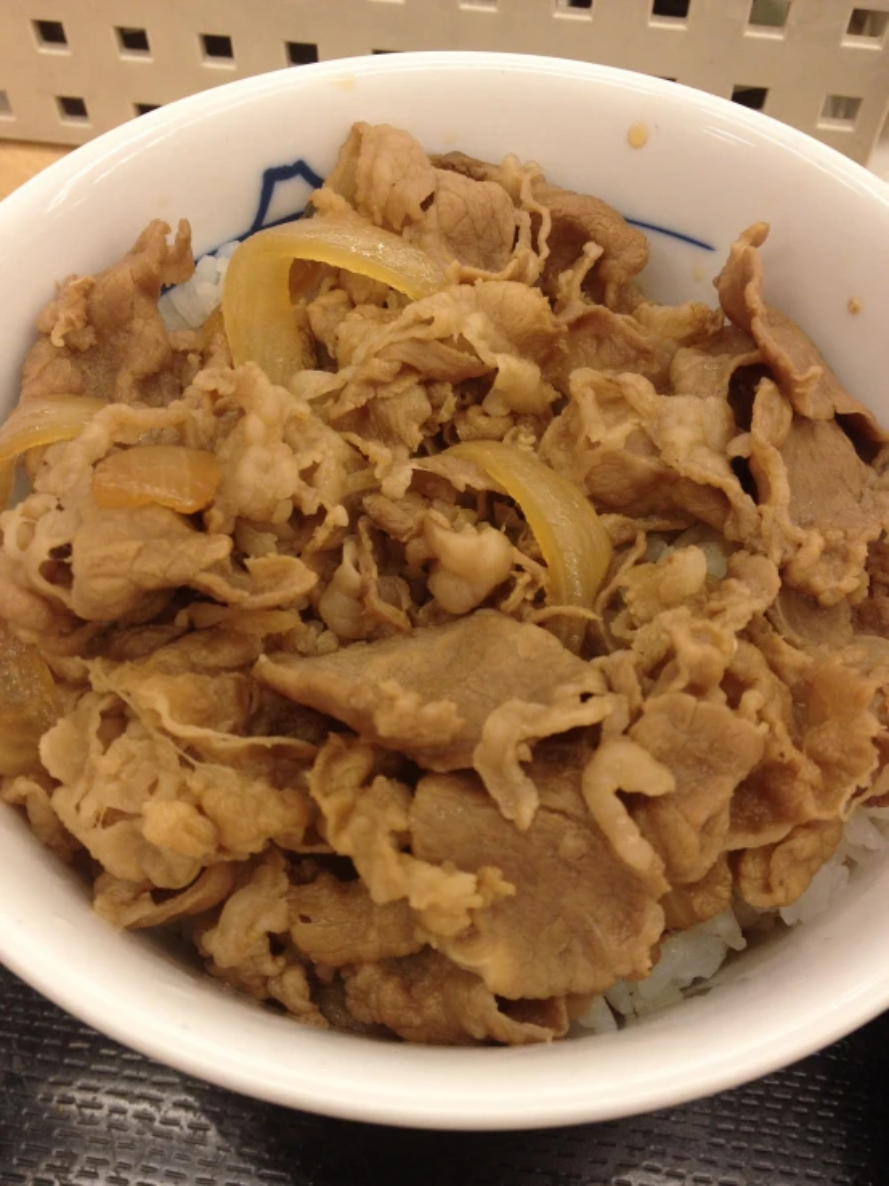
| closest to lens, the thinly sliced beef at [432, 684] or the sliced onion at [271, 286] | thinly sliced beef |
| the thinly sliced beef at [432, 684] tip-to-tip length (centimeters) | 4.7 |
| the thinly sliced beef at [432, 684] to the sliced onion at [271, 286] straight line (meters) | 0.082 |
